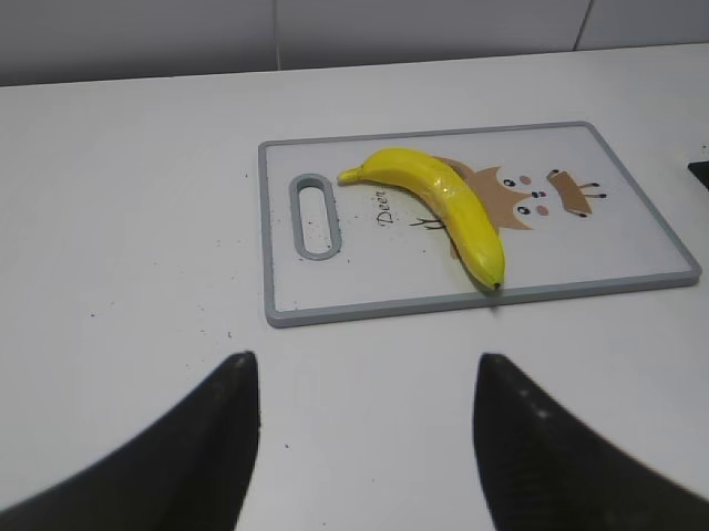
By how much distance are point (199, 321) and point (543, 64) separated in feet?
1.72

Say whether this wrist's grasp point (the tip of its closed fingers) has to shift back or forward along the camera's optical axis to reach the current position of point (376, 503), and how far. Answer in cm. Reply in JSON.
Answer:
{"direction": "forward", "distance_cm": 20.3}

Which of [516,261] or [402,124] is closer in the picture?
[516,261]

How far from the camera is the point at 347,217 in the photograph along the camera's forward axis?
18.79 inches

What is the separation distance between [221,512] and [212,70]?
0.66m

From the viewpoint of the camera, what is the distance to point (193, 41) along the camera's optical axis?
649 millimetres

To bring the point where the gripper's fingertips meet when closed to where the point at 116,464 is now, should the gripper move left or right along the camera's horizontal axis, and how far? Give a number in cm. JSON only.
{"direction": "left", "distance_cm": 3.5}

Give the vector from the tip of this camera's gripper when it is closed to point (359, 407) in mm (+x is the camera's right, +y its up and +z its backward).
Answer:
(1, -76, -243)

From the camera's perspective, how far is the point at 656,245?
1.543 ft

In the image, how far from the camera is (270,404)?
36.2cm

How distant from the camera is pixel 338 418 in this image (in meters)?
0.36

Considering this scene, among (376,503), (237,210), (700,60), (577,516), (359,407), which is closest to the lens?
(577,516)

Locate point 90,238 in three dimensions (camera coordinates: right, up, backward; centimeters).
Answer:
(-22.0, 0.6, -45.6)

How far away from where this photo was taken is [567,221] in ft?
1.59

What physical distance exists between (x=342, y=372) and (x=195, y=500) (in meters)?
0.31

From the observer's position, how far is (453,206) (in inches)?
17.72

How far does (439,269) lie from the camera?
1.447ft

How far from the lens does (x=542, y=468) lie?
82 mm

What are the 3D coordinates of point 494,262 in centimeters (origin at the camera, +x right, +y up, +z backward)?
(10.5, -1.3, -41.0)

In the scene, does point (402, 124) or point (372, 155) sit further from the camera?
point (402, 124)

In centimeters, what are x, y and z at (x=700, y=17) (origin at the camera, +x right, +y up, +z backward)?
(45.0, 29.8, -71.3)

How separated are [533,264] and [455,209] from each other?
7.8 cm

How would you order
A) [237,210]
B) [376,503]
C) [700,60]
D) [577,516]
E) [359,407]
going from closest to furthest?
[577,516], [376,503], [359,407], [237,210], [700,60]

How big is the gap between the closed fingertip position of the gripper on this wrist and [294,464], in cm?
24.3

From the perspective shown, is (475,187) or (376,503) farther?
(475,187)

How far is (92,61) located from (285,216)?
352 millimetres

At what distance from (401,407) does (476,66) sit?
46.5 cm
